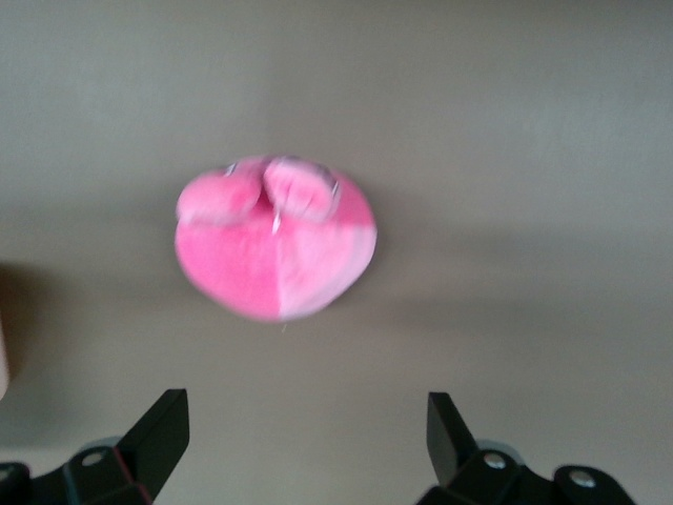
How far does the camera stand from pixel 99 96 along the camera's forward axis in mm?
422

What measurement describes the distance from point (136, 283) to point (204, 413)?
187 millimetres

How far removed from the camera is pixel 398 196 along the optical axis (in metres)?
0.454

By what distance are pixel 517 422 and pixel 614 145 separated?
0.356 m

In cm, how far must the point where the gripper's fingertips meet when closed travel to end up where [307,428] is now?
39.8

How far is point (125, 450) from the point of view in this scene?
0.374ft

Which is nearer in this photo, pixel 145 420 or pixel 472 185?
pixel 145 420

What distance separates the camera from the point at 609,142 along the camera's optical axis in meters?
0.443

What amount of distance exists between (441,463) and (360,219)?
10.55 inches

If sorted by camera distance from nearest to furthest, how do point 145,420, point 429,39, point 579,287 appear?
point 145,420
point 429,39
point 579,287

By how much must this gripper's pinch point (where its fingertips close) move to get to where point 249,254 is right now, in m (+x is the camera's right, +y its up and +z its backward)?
(-0.061, 0.060, -0.164)

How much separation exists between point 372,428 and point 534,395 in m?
0.212

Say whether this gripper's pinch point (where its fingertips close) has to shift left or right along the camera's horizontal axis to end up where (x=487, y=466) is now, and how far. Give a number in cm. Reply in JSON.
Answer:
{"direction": "right", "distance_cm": 4.8}

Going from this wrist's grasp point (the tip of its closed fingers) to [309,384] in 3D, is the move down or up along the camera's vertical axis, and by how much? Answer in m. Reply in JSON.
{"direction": "down", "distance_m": 0.103}

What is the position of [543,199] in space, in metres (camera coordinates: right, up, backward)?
(0.230, 0.062, -0.457)

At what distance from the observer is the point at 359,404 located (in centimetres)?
51.7

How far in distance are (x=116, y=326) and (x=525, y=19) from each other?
56.8 centimetres

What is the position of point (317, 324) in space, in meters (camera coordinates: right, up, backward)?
(-0.027, -0.084, -0.489)

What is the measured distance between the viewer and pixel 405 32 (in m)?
0.414

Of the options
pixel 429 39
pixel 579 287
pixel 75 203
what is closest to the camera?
pixel 429 39

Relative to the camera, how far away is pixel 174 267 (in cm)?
46.9

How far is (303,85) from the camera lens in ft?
1.392

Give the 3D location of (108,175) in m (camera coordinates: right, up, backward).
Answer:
(-0.252, 0.086, -0.442)

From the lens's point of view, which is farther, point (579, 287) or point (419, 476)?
point (419, 476)

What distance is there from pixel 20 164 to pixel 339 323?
1.291ft

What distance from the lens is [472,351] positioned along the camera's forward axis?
50.2cm

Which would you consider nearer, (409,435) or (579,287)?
(579,287)
